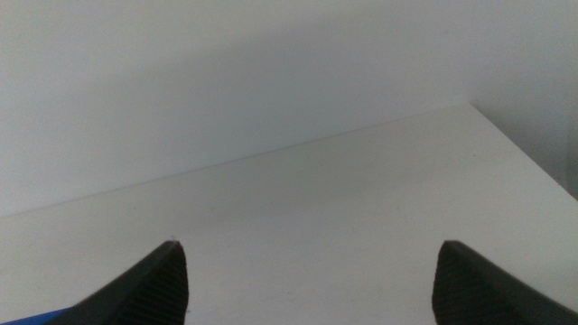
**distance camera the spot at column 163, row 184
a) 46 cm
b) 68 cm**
b

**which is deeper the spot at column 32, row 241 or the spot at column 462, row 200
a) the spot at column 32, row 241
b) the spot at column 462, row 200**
a

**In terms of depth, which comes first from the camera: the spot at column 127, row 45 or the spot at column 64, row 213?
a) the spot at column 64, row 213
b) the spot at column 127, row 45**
b

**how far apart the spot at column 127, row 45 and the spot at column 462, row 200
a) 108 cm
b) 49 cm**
b

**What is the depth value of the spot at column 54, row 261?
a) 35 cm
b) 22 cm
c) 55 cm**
c

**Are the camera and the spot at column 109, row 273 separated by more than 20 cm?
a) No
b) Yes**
b

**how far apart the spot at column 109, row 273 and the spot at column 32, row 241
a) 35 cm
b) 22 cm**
b

